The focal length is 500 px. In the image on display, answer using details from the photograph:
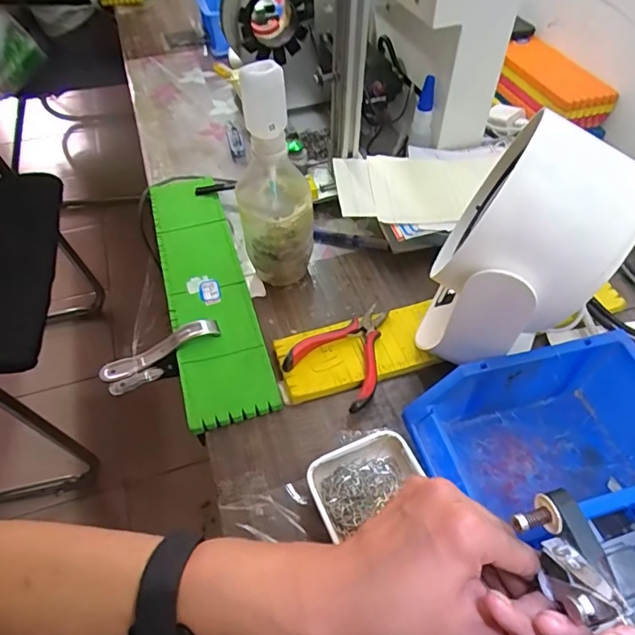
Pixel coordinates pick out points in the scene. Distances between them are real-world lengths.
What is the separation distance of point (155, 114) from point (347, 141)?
17.29 inches

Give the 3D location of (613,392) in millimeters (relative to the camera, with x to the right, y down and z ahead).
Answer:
(244, 62, 410)

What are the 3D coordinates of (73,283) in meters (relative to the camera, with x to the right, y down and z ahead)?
(-0.708, -0.097, 1.442)

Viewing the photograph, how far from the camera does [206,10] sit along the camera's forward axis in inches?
33.41

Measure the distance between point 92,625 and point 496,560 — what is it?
215 millimetres

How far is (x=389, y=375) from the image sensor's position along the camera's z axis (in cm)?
45.9

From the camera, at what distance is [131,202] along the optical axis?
6.470 ft

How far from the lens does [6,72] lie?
176.2 centimetres

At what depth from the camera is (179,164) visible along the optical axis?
71.7 cm

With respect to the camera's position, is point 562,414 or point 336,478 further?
point 562,414

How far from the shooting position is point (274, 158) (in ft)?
1.43

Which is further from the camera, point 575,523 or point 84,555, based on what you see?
point 84,555

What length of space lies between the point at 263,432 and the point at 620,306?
14.92 inches

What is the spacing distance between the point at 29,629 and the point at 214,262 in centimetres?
36.1

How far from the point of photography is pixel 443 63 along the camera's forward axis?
20.80 inches

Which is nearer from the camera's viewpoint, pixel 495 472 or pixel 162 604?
pixel 162 604

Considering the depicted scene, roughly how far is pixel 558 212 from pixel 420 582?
239 mm

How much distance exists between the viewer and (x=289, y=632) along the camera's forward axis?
24.1 centimetres

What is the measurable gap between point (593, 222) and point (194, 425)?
1.110 feet

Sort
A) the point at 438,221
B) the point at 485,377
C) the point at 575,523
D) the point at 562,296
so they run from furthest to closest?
the point at 438,221
the point at 485,377
the point at 562,296
the point at 575,523

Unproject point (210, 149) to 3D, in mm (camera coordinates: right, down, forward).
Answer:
(-157, -246, 728)

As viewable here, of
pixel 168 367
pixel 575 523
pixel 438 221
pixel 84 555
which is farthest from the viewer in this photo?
pixel 438 221

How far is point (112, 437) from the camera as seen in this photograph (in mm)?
1446
